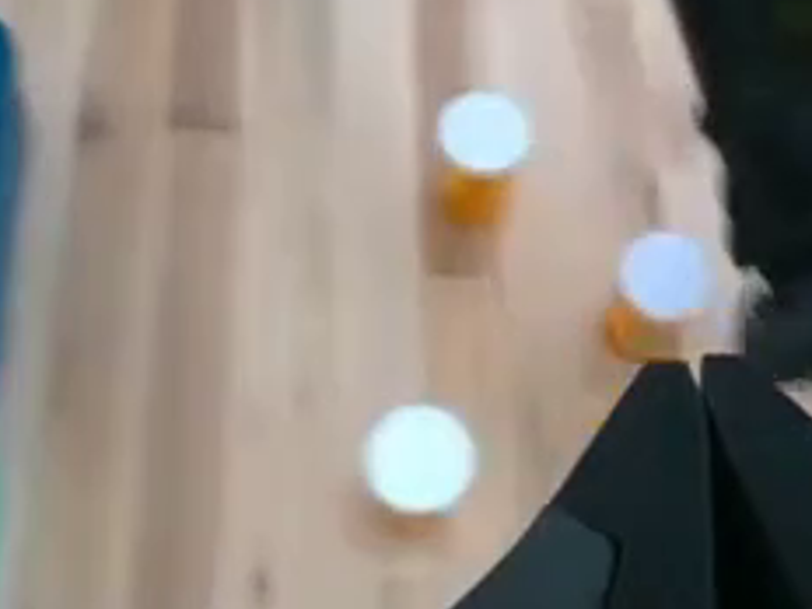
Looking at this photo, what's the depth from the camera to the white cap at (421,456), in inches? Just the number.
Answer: 18.6
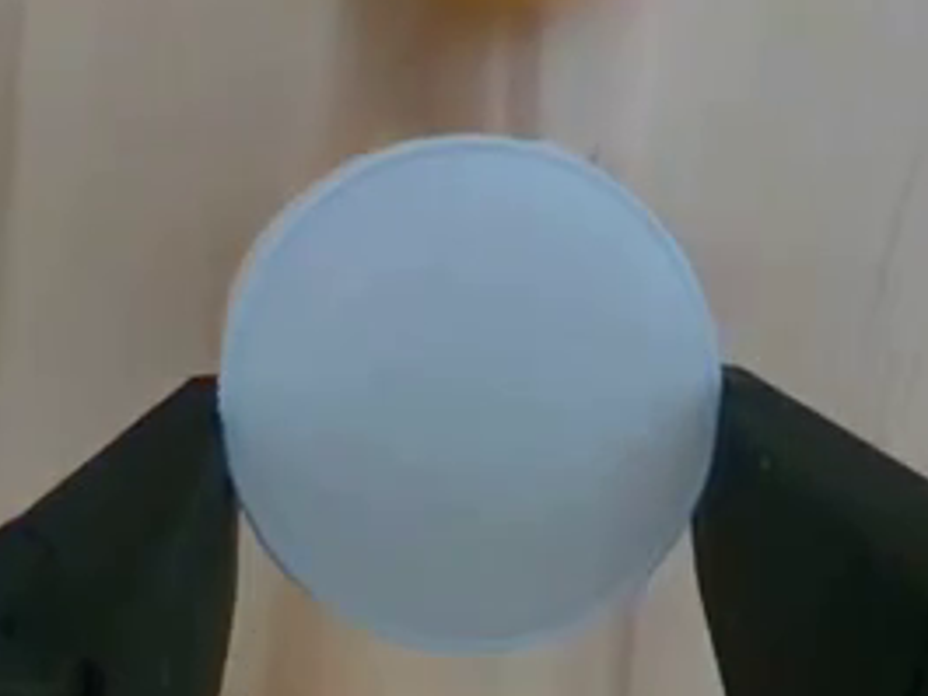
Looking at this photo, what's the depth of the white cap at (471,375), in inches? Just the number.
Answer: 3.7
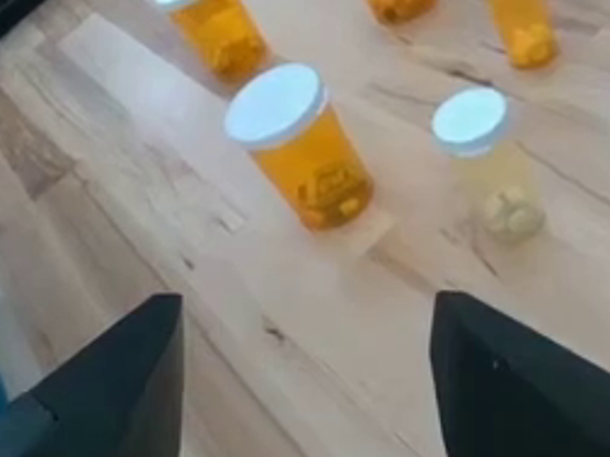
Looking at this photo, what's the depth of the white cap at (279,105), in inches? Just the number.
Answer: 13.2
